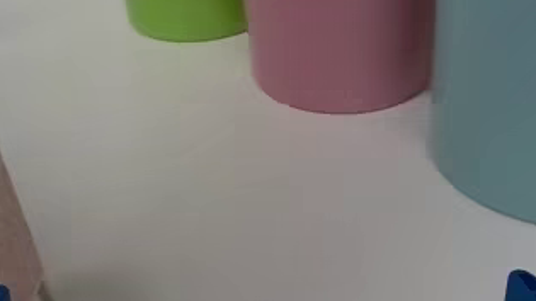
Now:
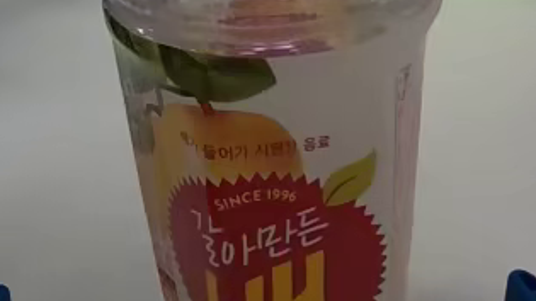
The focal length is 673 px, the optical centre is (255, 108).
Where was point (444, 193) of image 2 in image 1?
[115, 206]
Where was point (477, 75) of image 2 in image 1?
[156, 114]
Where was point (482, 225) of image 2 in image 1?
[135, 223]
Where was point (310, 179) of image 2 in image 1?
out of view
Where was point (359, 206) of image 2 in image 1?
out of view
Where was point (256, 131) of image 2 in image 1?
out of view
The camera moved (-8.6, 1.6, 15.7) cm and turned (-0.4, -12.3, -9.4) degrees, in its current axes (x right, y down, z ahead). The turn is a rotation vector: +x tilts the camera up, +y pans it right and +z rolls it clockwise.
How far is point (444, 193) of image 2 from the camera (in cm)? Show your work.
Same point in image 1: (115, 206)
Lens distortion: small
Without the rotation = (115, 206) rotated by (0.4, 12.3, 9.4) degrees = (248, 187)
Disparity in x = 248 - 444 = -196 px
Pixels from centre = 248 - 255 = -7 px
Depth = (focal length * move right - pixels from centre * move ahead) / disparity = (673 * (-8.6) - (-7) * 15.7) / (-196) = (-5787.8 - (-109.9)) / (-196) = -5677.9 / (-196) = 29.0 cm
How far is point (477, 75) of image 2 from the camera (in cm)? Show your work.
Same point in image 1: (156, 114)
Lens distortion: small
Without the rotation = (156, 114) rotated by (0.4, 12.3, 9.4) degrees = (301, 105)
Disparity in x = 301 - 477 = -176 px
Pixels from centre = 301 - 255 = 46 px
Depth = (focal length * move right - pixels from centre * move ahead) / disparity = (673 * (-8.6) - 46 * 15.7) / (-176) = (-5787.8 - 722.2) / (-176) = -6510 / (-176) = 37.0 cm
